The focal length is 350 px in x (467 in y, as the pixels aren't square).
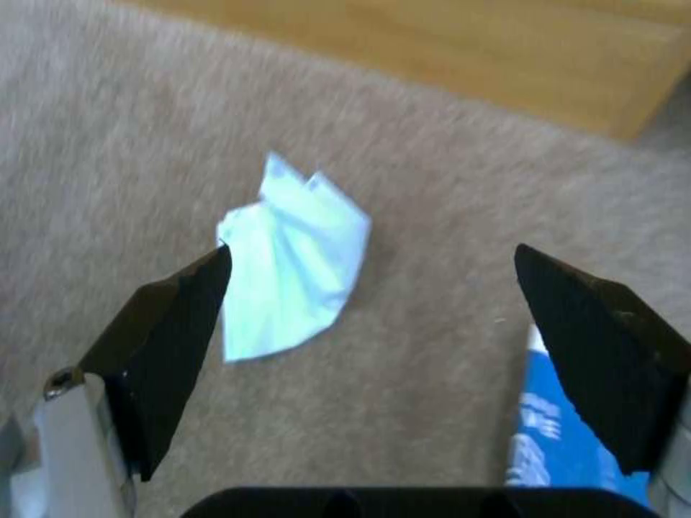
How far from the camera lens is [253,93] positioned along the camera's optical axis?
1.129 ft

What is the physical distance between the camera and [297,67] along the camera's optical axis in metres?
0.35

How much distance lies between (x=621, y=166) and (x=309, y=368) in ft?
0.95

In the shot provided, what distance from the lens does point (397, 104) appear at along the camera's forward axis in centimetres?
32.9

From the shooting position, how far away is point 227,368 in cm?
26.8

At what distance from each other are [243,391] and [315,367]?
0.181ft

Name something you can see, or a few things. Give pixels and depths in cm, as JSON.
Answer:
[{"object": "blue-white packet", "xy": [541, 432], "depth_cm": 22.3}]

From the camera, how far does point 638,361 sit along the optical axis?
0.08m

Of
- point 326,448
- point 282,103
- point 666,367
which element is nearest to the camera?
point 666,367

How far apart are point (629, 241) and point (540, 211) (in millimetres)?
69

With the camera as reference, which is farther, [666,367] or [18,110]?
[18,110]

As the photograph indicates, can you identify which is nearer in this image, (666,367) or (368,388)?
(666,367)

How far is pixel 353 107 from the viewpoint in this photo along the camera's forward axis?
1.088 feet

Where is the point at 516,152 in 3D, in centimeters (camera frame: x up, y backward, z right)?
(6.9, -30.6, 15.0)

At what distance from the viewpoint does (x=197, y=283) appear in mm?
100

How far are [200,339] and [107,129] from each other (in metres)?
0.33

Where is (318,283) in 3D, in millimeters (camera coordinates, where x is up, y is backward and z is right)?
(-15, -271, -21)

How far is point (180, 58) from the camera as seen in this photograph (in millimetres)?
363
